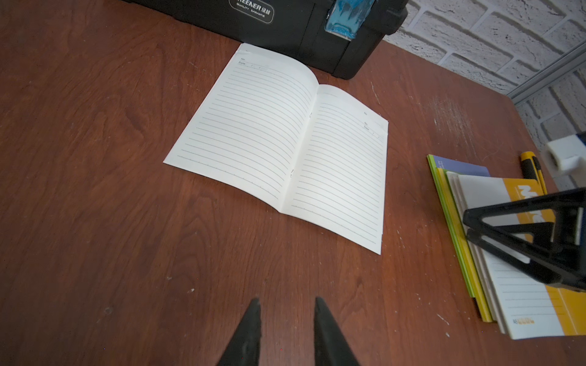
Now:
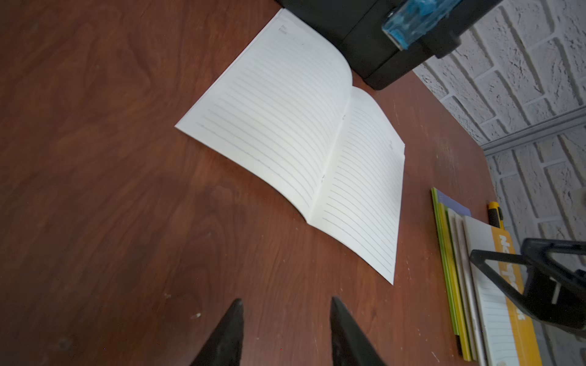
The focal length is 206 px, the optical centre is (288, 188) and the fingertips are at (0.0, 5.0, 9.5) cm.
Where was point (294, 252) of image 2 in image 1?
[269, 237]
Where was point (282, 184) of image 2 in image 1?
[251, 187]
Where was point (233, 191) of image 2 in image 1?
[212, 199]
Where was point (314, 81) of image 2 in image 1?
[274, 94]
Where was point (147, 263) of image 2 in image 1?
[153, 258]
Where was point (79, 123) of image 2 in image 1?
[102, 175]
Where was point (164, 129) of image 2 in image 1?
[155, 166]
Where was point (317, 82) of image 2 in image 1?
[277, 94]
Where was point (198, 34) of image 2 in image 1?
[174, 90]
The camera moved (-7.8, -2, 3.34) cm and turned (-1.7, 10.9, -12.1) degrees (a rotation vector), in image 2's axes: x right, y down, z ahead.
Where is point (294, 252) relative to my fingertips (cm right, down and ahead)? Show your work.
Same point in image 1: (269, 237)
Lens distortion: small
With the camera's turn undone = (269, 237) rotated by (1.7, -10.9, 12.1) degrees = (219, 223)
Parallax in x = 219 − 294 = -75 px
Pixels from centre = 219 − 288 = -69 px
Depth = (focal length × move right − pixels from centre × move ahead) / parallax = (206 × (-7.8) − (-69) × 3.34) / (-75) = (-1606.8 − (-230.46)) / (-75) = -1376.34 / (-75) = 18.4 cm
Right of the camera ≈ 0.5 cm
Down from the camera ≈ 5.3 cm
Offset = (right, down, depth) − fingertips = (0.5, 5.3, 18.4) − (0.0, 5.0, 9.5) = (0.5, 0.3, 8.9) cm
Would closing now pinch that exact spot? no
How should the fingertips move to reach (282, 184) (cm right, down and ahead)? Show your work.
Same point in image 1: (251, 187)
Lens distortion: small
With the camera's turn undone = (251, 187) rotated by (1.7, -10.9, 12.1) degrees = (211, 168)
Parallax in x = 211 − 282 = -71 px
Pixels from centre = 211 − 288 = -77 px
Depth = (focal length × move right − pixels from centre × move ahead) / parallax = (206 × (-7.8) − (-77) × 3.34) / (-71) = (-1606.8 − (-257.18)) / (-71) = -1349.62 / (-71) = 19.0 cm
Right of the camera = (x − centre x) × depth / focal length = (282 − 288) × 19.0 / 206 = -0.6 cm
Down from the camera = (y − centre y) × depth / focal length = (184 − 188) × 19.0 / 206 = -0.4 cm
Offset = (right, down, depth) − fingertips = (-0.6, -0.4, 19.0) − (0.0, 5.0, 9.5) = (-0.6, -5.4, 9.5) cm
Would closing now pinch that exact spot? no
